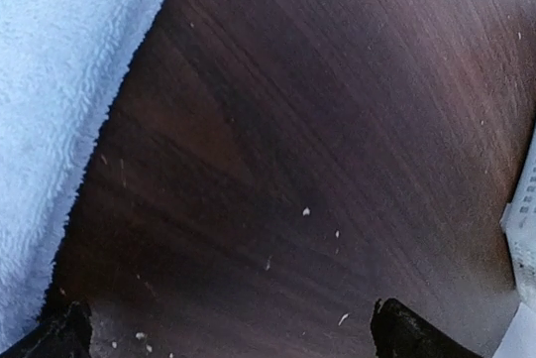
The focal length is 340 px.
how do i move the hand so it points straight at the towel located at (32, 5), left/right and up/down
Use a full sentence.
The alignment correction needed for the towel located at (32, 5) in the tool frame is 5.2 centimetres left and 9.2 centimetres up.
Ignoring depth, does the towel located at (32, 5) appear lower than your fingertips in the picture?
No.
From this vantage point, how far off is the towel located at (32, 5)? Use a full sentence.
In this image, the depth of the towel located at (32, 5) is roughly 7.1 centimetres.
